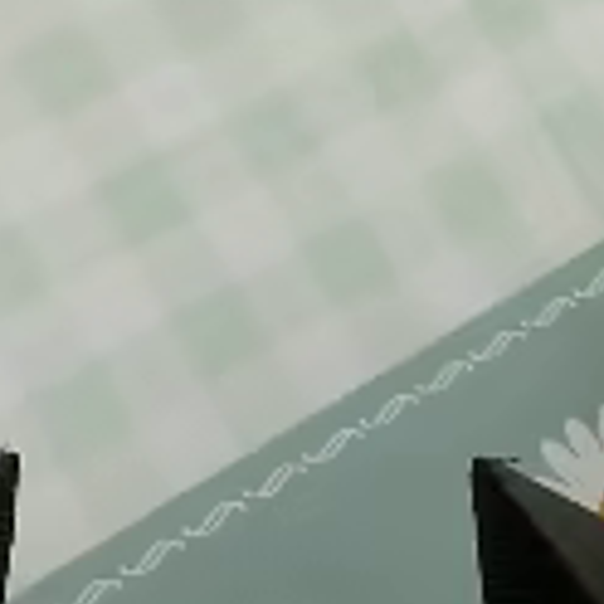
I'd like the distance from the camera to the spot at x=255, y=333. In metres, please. ~0.579 m
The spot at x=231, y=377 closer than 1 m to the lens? Yes
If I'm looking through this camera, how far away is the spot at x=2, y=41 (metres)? ~0.573 m
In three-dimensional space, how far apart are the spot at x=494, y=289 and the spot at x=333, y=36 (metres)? ~0.158 m
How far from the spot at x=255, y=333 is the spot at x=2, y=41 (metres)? ~0.191 m
